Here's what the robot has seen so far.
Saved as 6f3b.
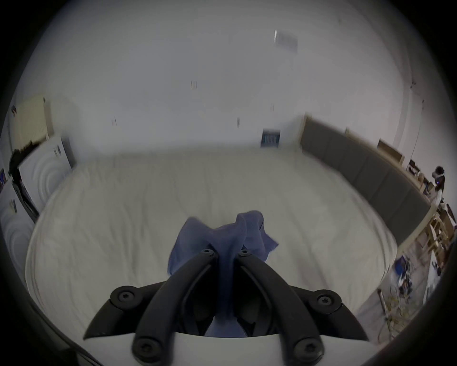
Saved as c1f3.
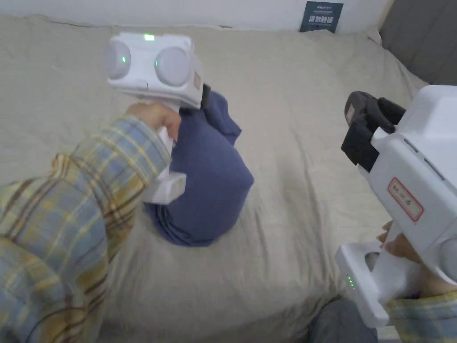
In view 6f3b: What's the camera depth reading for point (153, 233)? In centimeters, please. 37.8 cm
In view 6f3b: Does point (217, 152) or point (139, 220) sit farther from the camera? Point (217, 152)
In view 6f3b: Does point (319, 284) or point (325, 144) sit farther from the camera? Point (325, 144)
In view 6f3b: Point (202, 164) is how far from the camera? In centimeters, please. 75.8 cm
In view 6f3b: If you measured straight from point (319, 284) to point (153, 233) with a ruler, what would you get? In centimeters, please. 55.6 cm
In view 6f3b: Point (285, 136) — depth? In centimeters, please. 112.0 cm
